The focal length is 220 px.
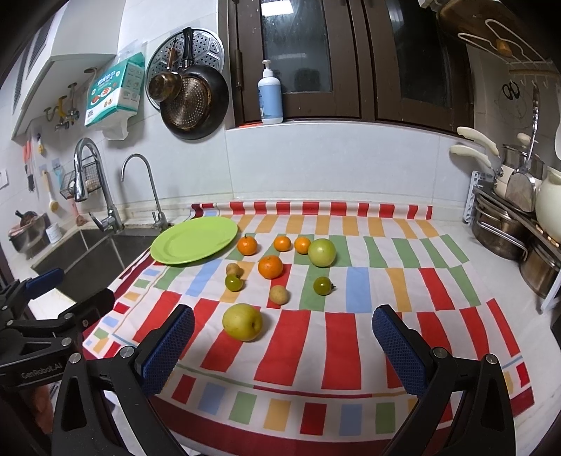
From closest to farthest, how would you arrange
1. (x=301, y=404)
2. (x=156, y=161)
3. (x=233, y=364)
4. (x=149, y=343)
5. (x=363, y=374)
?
1. (x=149, y=343)
2. (x=301, y=404)
3. (x=363, y=374)
4. (x=233, y=364)
5. (x=156, y=161)

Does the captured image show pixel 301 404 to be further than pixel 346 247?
No

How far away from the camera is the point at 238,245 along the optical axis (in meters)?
0.425

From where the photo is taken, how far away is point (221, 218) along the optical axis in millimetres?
559

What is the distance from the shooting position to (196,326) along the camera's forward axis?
0.909 feet

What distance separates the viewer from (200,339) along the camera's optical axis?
0.845 feet

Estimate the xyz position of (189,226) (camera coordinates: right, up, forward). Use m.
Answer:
(-0.255, 0.039, 0.548)

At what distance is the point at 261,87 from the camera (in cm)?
45.2

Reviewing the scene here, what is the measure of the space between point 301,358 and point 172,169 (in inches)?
25.67

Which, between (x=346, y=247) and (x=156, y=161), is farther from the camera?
(x=156, y=161)

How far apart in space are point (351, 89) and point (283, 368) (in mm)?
644

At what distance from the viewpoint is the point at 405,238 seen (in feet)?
1.462

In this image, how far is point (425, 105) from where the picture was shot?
0.433 m

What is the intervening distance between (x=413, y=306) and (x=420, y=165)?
0.403 meters

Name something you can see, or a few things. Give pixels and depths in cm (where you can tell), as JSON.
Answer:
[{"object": "pale green apple", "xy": [321, 252], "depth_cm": 36.4}, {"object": "yellow pear", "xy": [242, 321], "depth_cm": 24.2}, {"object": "white kettle", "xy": [550, 203]}, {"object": "green plate", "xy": [194, 239], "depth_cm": 50.3}]

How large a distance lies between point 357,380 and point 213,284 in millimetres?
274

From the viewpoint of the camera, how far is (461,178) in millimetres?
454

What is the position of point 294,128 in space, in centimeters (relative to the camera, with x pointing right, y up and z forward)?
(2.8, 28.5, 49.6)
